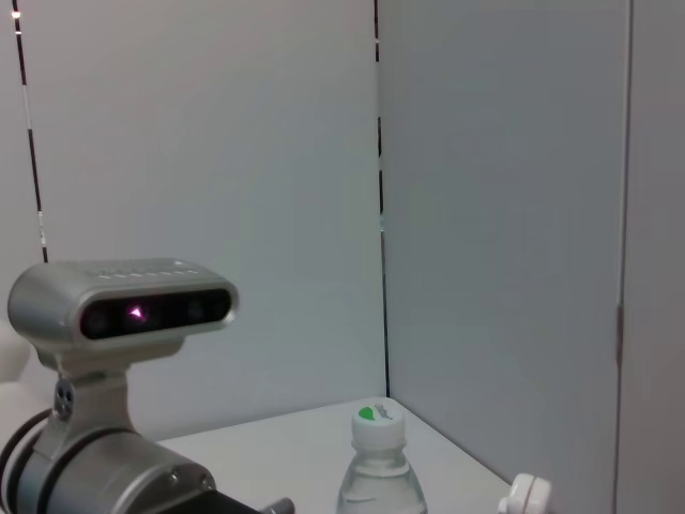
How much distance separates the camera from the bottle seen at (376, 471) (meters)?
It's roughly 0.385 meters from the lens.
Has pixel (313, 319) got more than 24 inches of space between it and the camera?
yes
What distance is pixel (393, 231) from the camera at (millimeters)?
Maybe 827 millimeters.
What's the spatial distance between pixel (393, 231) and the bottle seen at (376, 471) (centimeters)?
I'd say 47.3 centimeters.
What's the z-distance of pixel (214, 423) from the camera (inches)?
It's 32.3 inches away.
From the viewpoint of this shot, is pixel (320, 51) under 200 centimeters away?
yes
